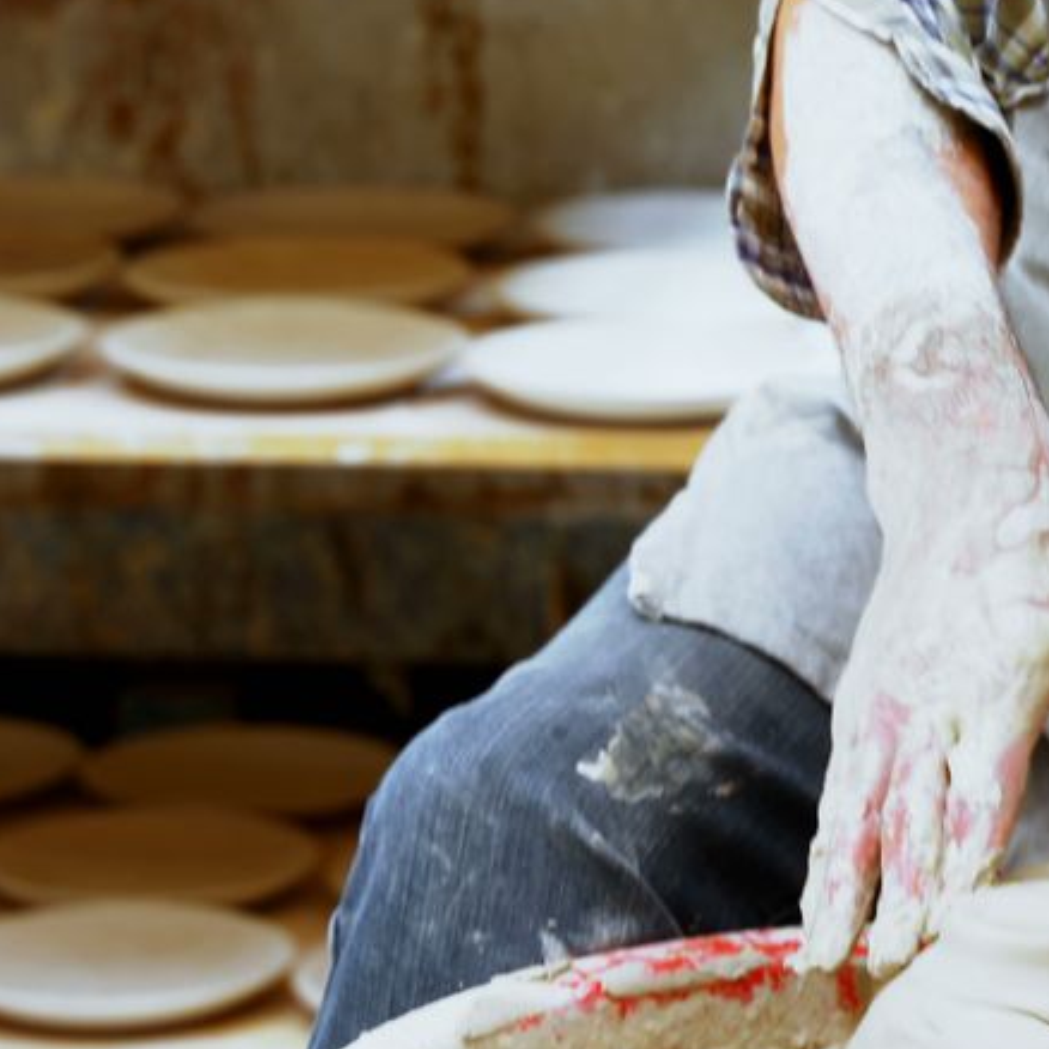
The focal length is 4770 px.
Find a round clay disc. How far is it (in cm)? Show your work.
Pixel: (640, 365)
Edge pixels: (470, 374), (837, 358)
Size in pixels = sqrt((837 - 470)^2 + (374 - 358)^2) = 367 px
Actual size ≈ 24.0 cm
Depth = focal length * actual size / size in pixels = 4770 * 24.0 / 367 = 311.9 cm
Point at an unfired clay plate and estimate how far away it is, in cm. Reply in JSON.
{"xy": [111, 963], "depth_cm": 320.2}
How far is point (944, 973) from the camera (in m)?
1.901
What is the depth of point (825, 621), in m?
2.298
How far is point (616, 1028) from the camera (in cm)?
204.4
